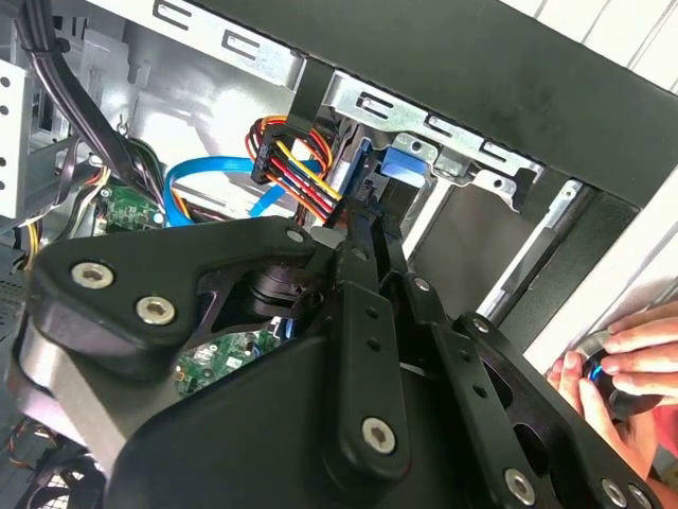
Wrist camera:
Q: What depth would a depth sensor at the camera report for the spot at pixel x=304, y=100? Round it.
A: 0.14 meters.
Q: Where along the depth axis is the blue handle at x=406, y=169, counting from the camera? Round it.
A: 0.16 meters.
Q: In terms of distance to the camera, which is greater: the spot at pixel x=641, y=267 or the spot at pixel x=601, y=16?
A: The spot at pixel x=641, y=267.
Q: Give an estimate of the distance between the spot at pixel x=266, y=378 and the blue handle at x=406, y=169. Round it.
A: 0.11 meters.
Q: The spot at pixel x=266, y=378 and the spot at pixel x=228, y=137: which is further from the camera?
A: The spot at pixel x=228, y=137.
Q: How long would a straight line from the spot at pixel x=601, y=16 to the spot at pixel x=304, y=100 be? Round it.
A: 0.26 meters.
